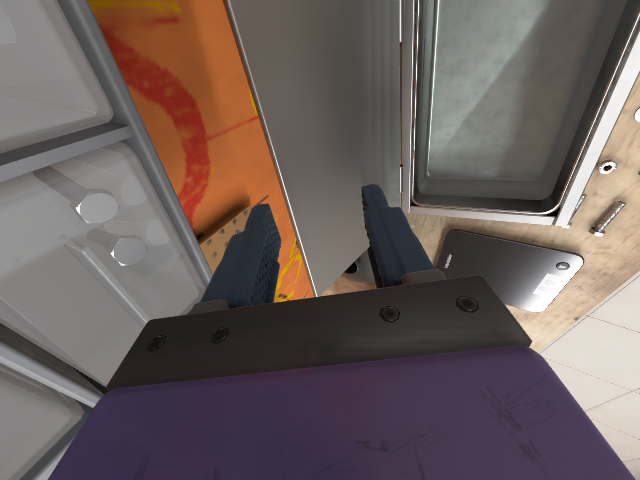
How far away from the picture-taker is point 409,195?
1.112 feet

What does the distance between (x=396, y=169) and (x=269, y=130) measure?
0.623ft

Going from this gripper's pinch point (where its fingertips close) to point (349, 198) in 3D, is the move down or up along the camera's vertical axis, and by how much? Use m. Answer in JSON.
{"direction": "up", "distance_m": 0.027}

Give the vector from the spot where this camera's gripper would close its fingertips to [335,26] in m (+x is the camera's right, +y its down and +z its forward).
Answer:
(0.012, -0.138, 0.027)

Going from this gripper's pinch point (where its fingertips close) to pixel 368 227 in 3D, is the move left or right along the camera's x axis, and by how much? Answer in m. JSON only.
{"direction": "right", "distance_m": 0.022}

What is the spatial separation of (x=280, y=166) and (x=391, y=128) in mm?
155

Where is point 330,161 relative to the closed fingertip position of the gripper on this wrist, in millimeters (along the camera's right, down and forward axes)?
(10, -53, 64)

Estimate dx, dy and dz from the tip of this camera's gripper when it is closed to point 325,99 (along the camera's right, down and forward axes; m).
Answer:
(0.005, -0.093, 0.040)

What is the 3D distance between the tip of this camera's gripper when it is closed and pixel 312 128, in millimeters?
80

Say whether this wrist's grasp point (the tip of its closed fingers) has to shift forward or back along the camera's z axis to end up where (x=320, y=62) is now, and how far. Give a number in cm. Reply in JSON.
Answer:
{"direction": "forward", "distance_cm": 2.7}

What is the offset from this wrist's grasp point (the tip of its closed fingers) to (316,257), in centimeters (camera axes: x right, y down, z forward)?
(-0.2, 3.2, 8.9)

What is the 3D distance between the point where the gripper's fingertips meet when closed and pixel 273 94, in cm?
8.3

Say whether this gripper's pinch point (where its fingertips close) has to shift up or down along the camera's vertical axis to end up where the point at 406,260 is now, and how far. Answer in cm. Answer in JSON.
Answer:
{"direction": "down", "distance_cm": 2.2}

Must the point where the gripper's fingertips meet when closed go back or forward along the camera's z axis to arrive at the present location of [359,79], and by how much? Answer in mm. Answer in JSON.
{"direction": "forward", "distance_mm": 61}

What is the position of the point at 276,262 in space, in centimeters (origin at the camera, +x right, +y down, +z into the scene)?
(-2.4, 1.2, 13.8)

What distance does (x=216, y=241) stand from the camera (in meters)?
0.35

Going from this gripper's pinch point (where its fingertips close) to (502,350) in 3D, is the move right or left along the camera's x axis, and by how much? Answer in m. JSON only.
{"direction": "right", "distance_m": 0.036}

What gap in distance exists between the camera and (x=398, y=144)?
0.29 m

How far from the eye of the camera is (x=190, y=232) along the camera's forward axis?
0.14 metres

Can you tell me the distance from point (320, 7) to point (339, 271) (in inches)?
8.72
